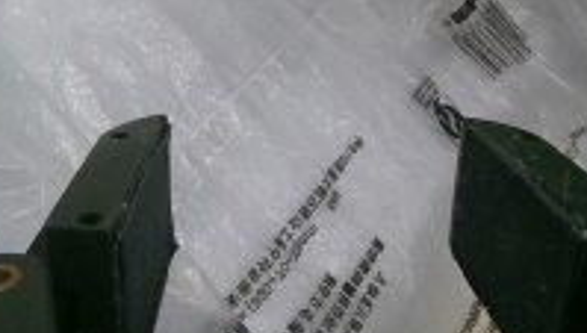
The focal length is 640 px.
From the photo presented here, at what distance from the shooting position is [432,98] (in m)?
0.191

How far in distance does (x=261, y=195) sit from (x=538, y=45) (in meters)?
0.122

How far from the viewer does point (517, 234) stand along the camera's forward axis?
91 mm

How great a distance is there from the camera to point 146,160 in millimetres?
89

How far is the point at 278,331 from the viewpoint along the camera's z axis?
0.462 feet

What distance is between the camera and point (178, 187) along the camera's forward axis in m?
0.141

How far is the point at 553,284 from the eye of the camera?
0.082 m

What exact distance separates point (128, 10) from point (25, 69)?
30mm

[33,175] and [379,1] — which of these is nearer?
[33,175]

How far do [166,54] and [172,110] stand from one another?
0.048 feet

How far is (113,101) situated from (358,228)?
67mm

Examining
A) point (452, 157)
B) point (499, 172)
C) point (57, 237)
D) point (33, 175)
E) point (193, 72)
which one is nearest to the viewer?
point (57, 237)

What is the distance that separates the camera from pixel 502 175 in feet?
0.311

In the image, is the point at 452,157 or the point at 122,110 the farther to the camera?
the point at 452,157

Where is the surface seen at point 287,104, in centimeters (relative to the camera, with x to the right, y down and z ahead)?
(-0.2, -1.6, 16.4)

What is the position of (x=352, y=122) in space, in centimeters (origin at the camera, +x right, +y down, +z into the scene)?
(1.5, -1.2, 17.3)

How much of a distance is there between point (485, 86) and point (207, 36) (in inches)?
3.64

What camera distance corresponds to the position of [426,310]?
0.533ft

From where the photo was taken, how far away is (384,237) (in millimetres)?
164

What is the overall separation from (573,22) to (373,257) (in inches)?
4.74

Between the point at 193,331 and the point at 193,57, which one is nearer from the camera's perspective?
the point at 193,331

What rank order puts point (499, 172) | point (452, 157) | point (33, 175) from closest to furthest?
1. point (499, 172)
2. point (33, 175)
3. point (452, 157)

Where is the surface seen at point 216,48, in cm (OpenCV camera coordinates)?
(-1.9, -3.0, 16.0)
